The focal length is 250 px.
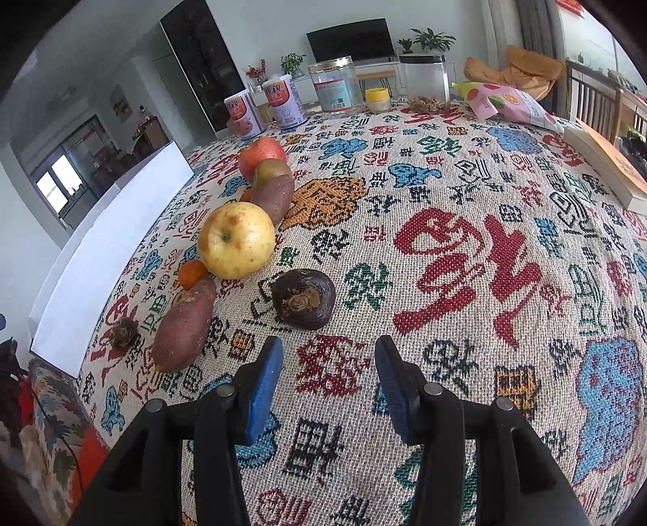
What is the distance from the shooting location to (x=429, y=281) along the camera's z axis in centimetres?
16.3

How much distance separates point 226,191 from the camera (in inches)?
13.66

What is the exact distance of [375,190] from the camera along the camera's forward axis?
0.239 metres

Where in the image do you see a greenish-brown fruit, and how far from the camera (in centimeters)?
(271, 172), 25.4 centimeters

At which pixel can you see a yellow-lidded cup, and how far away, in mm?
(378, 99), 370 mm

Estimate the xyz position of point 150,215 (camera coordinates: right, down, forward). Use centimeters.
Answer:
(-33.2, -11.9, 37.0)

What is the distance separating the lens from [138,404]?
0.161 meters

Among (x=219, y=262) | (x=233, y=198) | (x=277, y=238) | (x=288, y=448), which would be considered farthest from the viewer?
(x=233, y=198)

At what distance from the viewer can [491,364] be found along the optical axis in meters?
0.117

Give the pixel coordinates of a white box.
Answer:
(108, 242)

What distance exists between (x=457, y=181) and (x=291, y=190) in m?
0.174

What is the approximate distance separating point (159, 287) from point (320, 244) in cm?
20.7

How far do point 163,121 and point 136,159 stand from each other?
0.788m

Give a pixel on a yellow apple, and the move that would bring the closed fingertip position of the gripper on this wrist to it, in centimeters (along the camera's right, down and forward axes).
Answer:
[237,240], offset (-6.9, -6.5, 4.9)

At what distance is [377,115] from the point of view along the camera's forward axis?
1.265 ft

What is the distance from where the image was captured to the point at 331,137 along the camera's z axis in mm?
361

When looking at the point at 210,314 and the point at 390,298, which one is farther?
the point at 210,314

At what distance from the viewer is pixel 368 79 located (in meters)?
1.779

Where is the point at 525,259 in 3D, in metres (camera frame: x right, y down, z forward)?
(0.151, -0.014, 0.146)

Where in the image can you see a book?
[607, 161]

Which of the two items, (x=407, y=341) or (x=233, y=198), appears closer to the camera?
(x=407, y=341)

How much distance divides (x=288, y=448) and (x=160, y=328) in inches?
5.07

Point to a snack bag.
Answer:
[509, 101]
